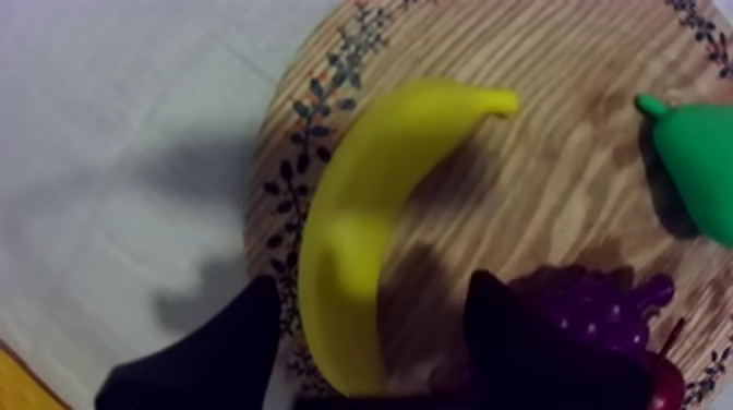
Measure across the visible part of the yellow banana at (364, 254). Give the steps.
Real size ≈ 13.0 cm
Edge pixels: (313, 361), (449, 81)
Size in pixels = √((449 - 313)² + (361 - 81)²) = 311 px
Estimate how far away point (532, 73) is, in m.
0.187
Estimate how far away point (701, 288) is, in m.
0.194
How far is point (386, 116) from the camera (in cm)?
15.7
